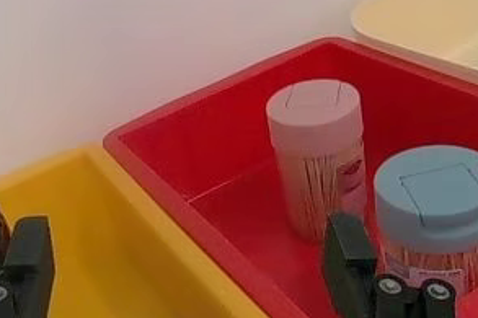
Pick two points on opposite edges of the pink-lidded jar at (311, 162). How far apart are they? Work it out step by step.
True size ~ 4.8 cm
Endpoints: (278, 167), (362, 155)
Size in pixels = sqrt((362 - 278)**2 + (167 - 155)**2) = 85 px
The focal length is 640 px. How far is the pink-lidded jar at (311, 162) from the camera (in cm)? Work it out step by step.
Distance = focal length * true size / size in pixels = 640 * 4.8 / 85 = 36.1 cm
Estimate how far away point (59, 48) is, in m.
0.426
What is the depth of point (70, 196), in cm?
40.3
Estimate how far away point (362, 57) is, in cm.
43.3
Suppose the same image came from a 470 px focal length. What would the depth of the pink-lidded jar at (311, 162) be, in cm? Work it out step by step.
Distance = focal length * true size / size in pixels = 470 * 4.8 / 85 = 26.5 cm
